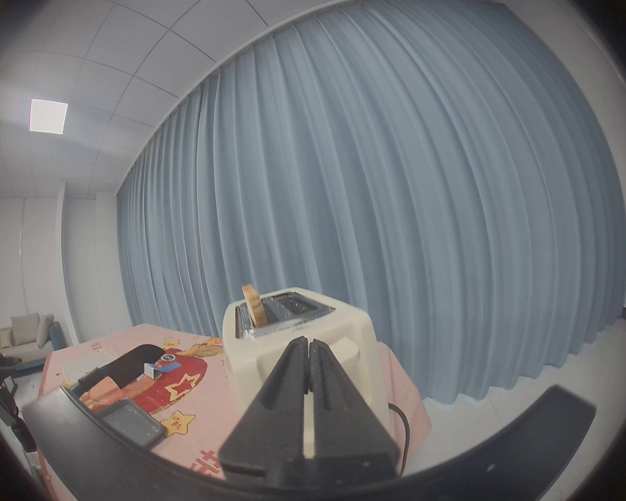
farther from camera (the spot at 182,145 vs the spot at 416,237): The spot at 182,145
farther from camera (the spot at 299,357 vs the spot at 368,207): The spot at 368,207
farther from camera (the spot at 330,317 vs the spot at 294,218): The spot at 294,218
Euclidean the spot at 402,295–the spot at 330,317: 68 cm
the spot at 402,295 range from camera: 71 cm
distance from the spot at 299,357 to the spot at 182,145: 191 cm
